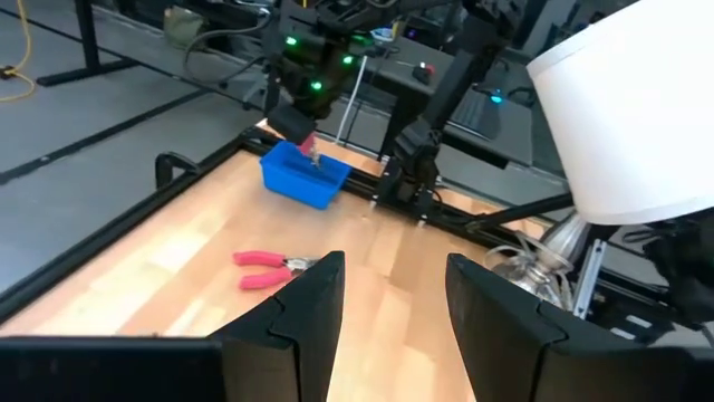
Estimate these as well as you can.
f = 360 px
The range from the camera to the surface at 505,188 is 268cm.
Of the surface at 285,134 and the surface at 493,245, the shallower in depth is the surface at 285,134.
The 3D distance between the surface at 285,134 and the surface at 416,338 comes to 35cm.
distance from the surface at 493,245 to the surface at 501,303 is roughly 72cm
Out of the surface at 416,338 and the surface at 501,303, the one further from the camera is the surface at 416,338.
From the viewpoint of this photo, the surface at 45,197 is 163cm away.
